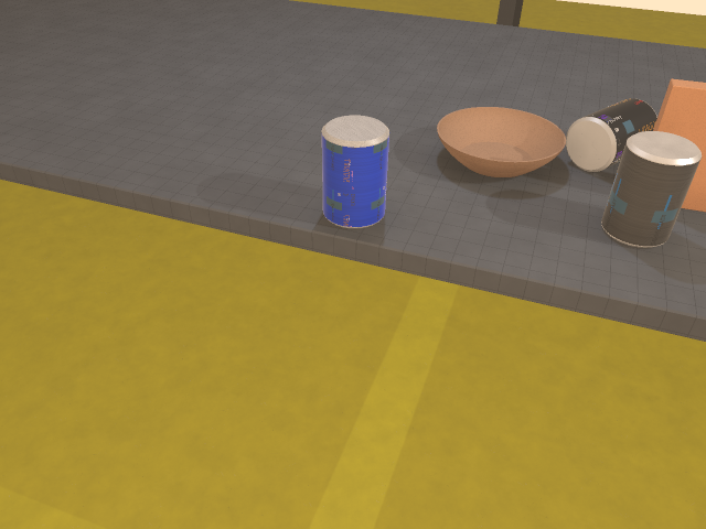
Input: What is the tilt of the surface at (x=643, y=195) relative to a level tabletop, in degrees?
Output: 90
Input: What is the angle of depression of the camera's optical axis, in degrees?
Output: 37
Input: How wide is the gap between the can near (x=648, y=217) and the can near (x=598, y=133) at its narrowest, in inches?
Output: 3
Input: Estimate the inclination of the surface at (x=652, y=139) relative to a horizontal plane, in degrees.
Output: 0
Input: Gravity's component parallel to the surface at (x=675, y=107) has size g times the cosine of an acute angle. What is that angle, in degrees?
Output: 0
